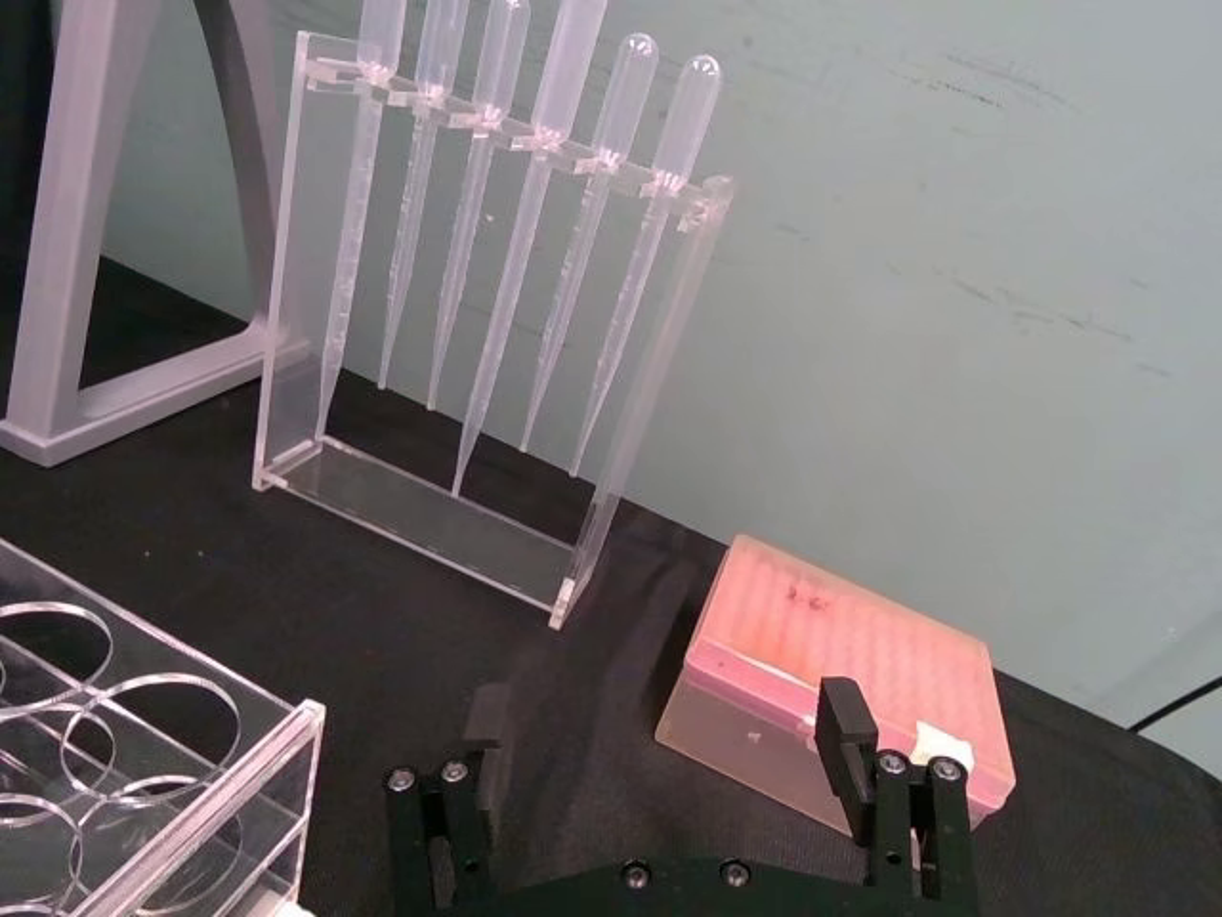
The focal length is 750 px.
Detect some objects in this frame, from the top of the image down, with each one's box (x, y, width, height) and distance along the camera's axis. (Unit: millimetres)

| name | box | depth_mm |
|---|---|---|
| clear plastic transfer pipette | [453, 0, 154, 495] | 247 |
| clear plastic transfer pipette | [428, 0, 101, 409] | 268 |
| clear plastic transfer pipette | [378, 0, 90, 388] | 273 |
| clear plastic transfer pipette | [315, 0, 92, 439] | 265 |
| clear acrylic tube rack | [254, 0, 479, 629] | 747 |
| clear acrylic pipette stand | [254, 23, 479, 606] | 270 |
| clear plastic transfer pipette | [519, 32, 140, 419] | 243 |
| clear plastic transfer pipette | [571, 55, 151, 421] | 250 |
| pink pipette tip box | [657, 537, 359, 294] | 287 |

